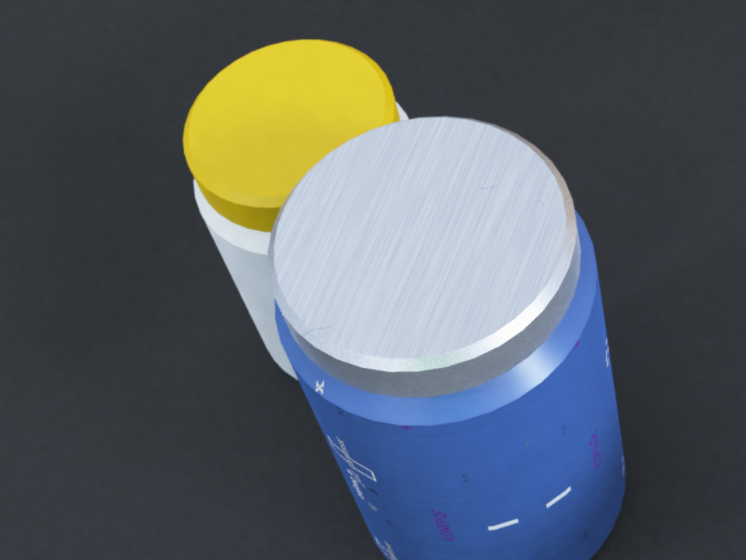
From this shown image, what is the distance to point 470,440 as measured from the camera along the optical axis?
33.8cm

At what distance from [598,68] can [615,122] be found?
2.5cm

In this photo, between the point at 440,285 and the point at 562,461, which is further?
the point at 562,461

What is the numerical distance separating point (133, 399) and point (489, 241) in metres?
0.186

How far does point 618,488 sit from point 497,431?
3.41 inches

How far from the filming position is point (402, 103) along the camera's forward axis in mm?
527

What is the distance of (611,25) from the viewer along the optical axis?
528 mm

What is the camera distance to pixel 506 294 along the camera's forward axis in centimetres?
32.2

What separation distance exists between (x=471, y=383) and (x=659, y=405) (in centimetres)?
13.2

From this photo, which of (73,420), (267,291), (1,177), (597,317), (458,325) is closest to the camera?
(458,325)

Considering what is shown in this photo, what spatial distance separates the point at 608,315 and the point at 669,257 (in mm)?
28

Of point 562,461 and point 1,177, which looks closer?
point 562,461

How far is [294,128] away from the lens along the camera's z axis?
0.399 m

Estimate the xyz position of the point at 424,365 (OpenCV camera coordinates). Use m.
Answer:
(0.011, 0.018, 0.318)

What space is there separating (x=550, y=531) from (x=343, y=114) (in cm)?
12.0

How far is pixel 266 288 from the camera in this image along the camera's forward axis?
0.419 metres

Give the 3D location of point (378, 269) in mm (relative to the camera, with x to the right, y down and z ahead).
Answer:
(1, -2, 333)

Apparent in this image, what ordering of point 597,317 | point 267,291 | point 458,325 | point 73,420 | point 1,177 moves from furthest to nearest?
point 1,177
point 73,420
point 267,291
point 597,317
point 458,325

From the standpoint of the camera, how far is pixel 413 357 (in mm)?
318

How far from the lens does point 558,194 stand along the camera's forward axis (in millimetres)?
334

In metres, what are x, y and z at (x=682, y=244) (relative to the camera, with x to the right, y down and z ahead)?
(0.096, -0.011, 0.471)

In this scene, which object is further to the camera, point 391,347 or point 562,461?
point 562,461

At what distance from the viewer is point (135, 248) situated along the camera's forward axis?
0.514m
